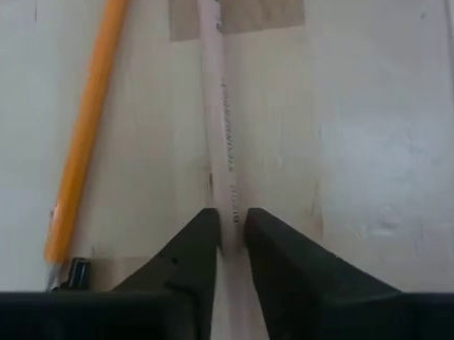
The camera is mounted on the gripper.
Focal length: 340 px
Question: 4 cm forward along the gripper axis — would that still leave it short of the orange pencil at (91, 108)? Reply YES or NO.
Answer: NO.

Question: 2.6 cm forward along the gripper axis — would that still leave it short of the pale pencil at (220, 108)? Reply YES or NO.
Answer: NO.

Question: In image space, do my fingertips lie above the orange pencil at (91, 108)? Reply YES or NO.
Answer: NO.

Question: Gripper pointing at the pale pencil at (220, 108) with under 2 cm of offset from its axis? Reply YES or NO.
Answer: NO.

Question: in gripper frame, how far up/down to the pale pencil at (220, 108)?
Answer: 3.4 cm up.

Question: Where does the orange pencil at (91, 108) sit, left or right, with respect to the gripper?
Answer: left

